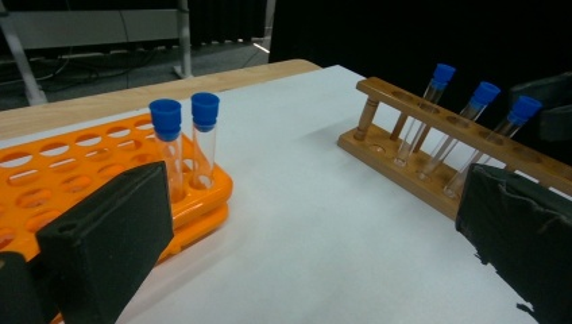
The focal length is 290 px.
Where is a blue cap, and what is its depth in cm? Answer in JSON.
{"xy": [165, 107], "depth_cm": 15.5}
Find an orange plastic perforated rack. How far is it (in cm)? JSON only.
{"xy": [55, 168], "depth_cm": 20.1}
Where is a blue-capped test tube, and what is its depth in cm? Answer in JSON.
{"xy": [487, 91], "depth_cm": 24.0}
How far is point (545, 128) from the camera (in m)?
0.22
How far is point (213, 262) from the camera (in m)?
0.22
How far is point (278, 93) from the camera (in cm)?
45.4
